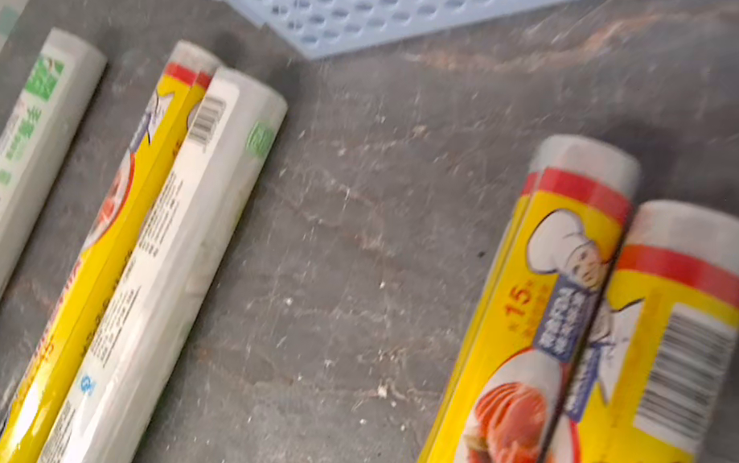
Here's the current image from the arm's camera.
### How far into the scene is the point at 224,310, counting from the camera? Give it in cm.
32.3 cm

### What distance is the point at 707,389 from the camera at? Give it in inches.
7.2 in

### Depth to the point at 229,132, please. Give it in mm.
302 mm

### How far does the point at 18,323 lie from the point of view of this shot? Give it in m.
0.416 m

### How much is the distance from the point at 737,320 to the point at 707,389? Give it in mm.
23 mm

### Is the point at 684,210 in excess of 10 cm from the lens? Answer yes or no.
yes

